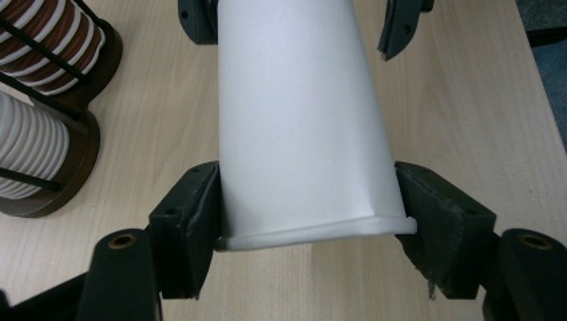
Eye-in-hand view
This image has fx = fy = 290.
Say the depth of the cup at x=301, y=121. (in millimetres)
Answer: ~72 millimetres.
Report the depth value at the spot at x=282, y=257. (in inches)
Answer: ~6.9 inches.
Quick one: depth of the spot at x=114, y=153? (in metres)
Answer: ~0.242 metres.
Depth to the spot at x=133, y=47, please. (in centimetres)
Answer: ~28.4 centimetres.
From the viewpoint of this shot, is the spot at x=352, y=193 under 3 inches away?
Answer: Yes.
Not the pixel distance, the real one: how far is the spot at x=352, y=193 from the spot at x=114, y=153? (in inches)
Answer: ~9.3 inches.
